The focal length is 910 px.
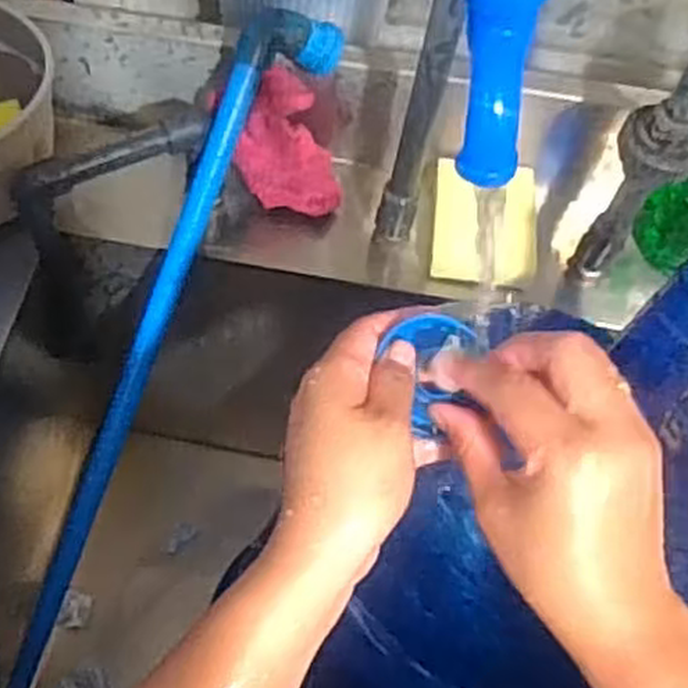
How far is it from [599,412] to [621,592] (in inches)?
2.79

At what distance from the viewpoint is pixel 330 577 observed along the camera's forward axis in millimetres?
362

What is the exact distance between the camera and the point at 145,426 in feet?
2.991

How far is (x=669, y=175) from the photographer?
0.589 metres

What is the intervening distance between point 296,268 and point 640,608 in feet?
1.411

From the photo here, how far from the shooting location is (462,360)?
15.76 inches

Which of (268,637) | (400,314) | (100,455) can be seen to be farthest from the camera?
(100,455)

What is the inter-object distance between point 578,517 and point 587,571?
0.023m

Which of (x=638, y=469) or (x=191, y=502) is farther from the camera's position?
(x=191, y=502)

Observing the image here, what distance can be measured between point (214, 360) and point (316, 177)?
292 millimetres

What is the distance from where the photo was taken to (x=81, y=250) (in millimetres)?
704

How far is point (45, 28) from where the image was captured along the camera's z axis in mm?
663

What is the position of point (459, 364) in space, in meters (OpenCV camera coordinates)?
(0.049, 0.009, 0.398)

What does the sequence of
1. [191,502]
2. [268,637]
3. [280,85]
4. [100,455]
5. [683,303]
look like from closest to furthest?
1. [268,637]
2. [683,303]
3. [280,85]
4. [100,455]
5. [191,502]

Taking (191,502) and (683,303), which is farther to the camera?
(191,502)

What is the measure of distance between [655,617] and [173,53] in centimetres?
51.5

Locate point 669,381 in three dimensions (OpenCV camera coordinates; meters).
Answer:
(0.179, 0.021, 0.525)

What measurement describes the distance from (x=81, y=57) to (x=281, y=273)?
0.227 metres

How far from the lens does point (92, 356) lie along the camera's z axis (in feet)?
2.678

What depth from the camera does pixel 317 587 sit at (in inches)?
14.20

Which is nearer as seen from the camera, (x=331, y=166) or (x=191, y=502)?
(x=331, y=166)

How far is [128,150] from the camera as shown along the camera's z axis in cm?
62.4

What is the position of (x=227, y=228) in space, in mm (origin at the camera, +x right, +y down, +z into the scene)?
(-97, -95, 744)
